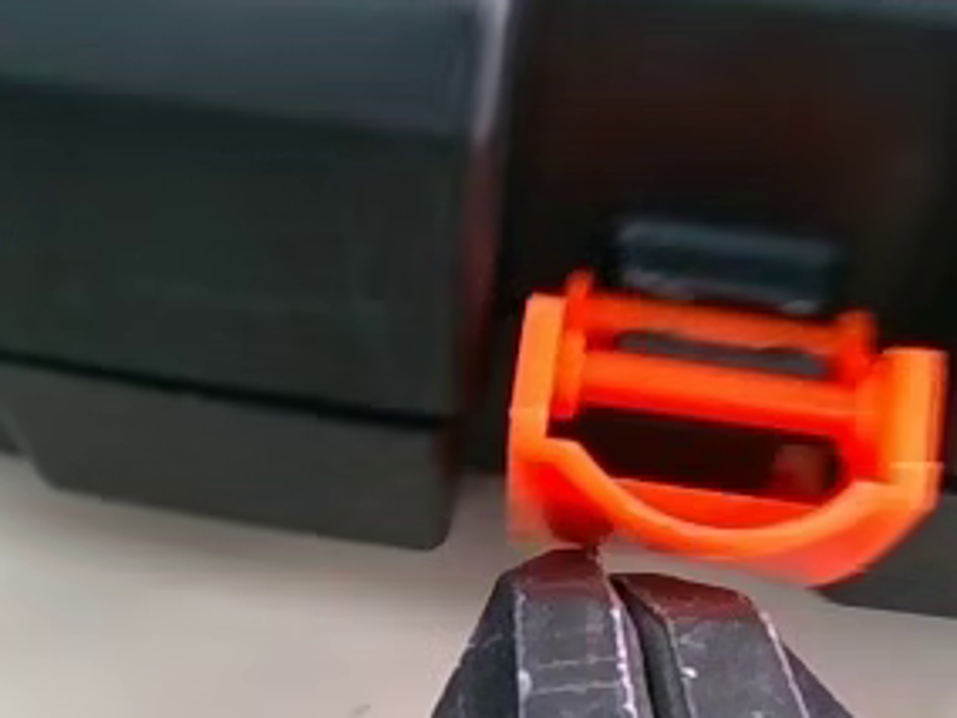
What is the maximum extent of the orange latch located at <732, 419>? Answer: 2.9 cm
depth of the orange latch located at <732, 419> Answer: 9.0 cm
